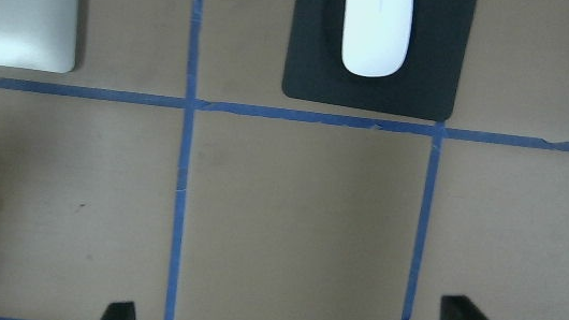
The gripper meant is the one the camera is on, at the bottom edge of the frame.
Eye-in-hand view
<question>In the tool frame, where vertically is the white mouse at (378, 14) compared with the gripper's line of pointing (inches)? Round it. Count down as positive.</question>
<answer>-5</answer>
<question>The white mouse at (378, 14) — depth (inches)? Round it.</question>
<answer>17</answer>
<question>how much do we shift the wrist sideways to center the fingers on the white mouse at (378, 14)
I need it in inches. Round it. Positive means left.</question>
<answer>-4</answer>
